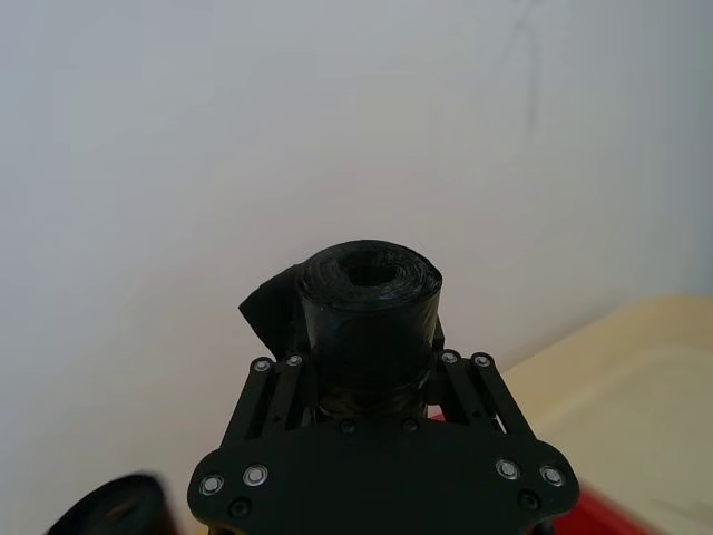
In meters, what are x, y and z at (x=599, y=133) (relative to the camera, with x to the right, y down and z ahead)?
(0.275, -0.153, 0.489)

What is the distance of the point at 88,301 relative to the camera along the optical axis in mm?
272

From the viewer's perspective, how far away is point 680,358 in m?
0.532

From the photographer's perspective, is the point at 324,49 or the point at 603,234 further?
the point at 603,234

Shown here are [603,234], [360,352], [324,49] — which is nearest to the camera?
[360,352]

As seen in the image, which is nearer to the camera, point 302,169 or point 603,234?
point 302,169

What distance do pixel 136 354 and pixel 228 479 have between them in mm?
220

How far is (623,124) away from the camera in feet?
1.652

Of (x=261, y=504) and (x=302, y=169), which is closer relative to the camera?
(x=261, y=504)

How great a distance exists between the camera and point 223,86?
0.293 m

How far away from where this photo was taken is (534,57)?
1.374 feet

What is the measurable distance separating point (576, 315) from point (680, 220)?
0.229m

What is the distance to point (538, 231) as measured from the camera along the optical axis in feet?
1.587

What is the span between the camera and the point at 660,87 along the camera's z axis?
0.519 m

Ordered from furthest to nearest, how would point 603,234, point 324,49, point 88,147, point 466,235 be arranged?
point 603,234 → point 466,235 → point 324,49 → point 88,147

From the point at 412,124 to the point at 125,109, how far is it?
22.0cm

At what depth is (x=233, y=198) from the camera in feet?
1.027

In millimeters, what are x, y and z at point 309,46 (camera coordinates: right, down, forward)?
(-33, -161, 315)

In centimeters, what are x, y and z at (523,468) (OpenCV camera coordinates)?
(4.1, 4.8, 10.5)

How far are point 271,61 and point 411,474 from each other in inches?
11.35

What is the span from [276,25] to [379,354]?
0.856 feet

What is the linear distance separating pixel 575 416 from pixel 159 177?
474mm

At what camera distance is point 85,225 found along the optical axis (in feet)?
0.879
